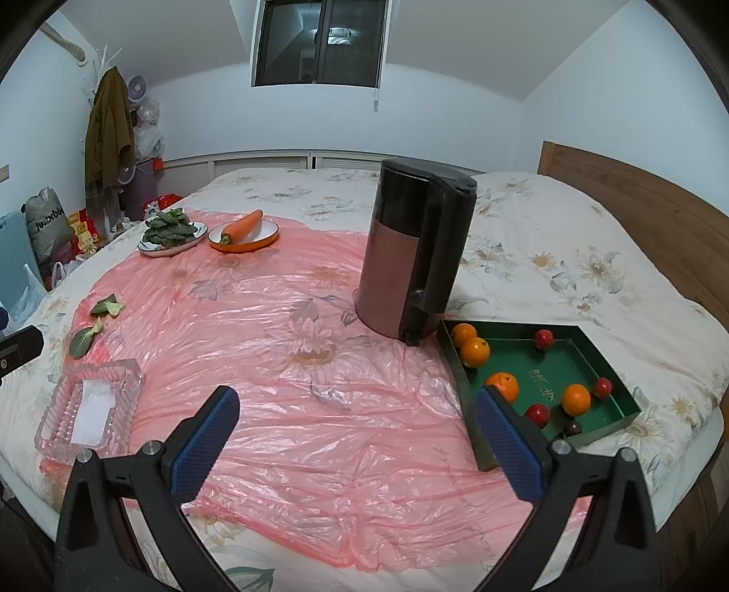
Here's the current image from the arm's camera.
Operator: Is the distance from the camera to the bed at pixel (569, 254) greater than the distance to the green tray at pixel (551, 359)?
Robot: Yes
Operator: Is the distance from the camera to the carrot at pixel (241, 226) greater than the distance to the spot at (226, 344)?
Robot: Yes
Operator: Is the distance from the camera to the spot at (147, 216) greater than the distance to the dark kettle at pixel (410, 254)?
Robot: Yes
Operator: Is the distance from the camera to the spot at (142, 150) greater than the distance to the spot at (505, 340)?
Robot: Yes
Operator: Is the distance from the camera to the spot at (421, 107) greater than the distance to the spot at (329, 361)?
Robot: Yes
Operator: What's the z-distance of the spot at (446, 297) from the camera?
Robot: It's roughly 29.9 cm from the lens.
Operator: distance from the dark kettle at pixel (410, 254) to the carrot at pixel (241, 226)?
Robot: Straight line: 42.5 cm.
